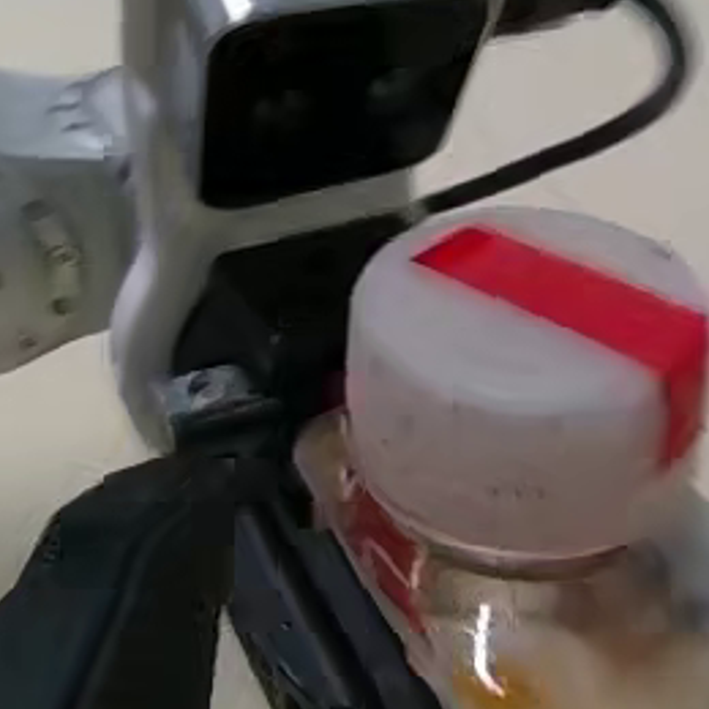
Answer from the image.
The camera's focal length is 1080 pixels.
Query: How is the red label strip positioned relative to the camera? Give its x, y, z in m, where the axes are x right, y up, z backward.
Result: (0.020, 0.006, -0.116)
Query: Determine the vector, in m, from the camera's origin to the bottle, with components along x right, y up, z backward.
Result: (0.006, -0.010, -0.109)
